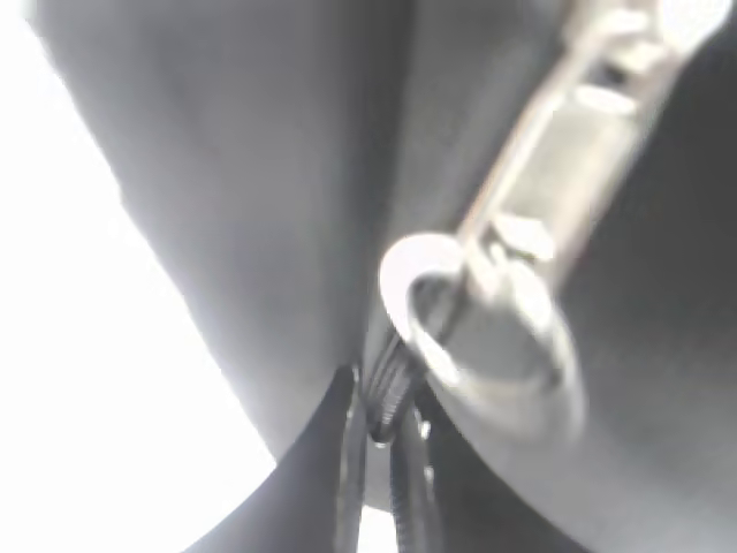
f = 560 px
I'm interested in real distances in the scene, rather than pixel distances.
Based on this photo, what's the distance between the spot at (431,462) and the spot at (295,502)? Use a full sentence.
The spot at (431,462) and the spot at (295,502) sit about 0.8 inches from each other.
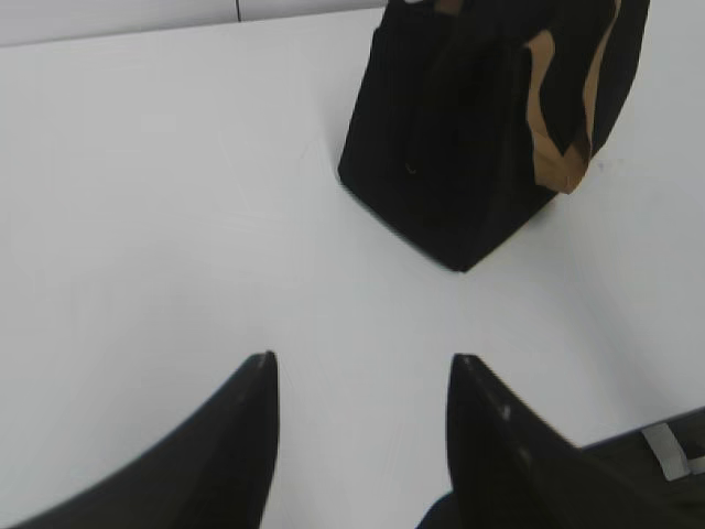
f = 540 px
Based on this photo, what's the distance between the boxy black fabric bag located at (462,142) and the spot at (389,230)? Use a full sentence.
The boxy black fabric bag located at (462,142) and the spot at (389,230) sit about 4.8 inches from each other.
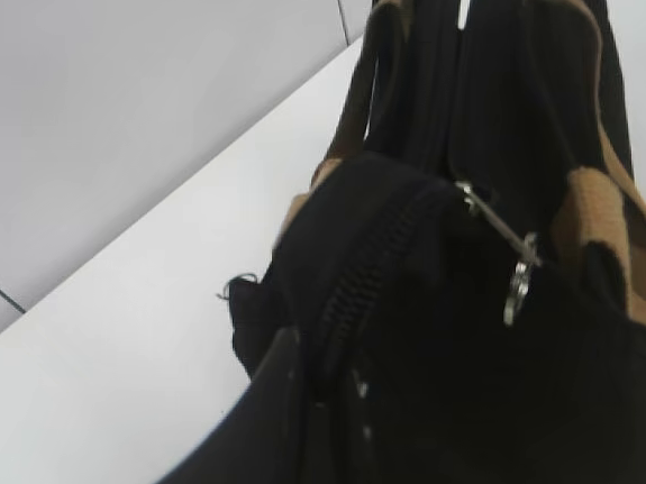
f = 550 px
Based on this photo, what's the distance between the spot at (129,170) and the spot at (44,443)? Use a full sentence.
The spot at (129,170) and the spot at (44,443) sit about 9.5 inches from each other.
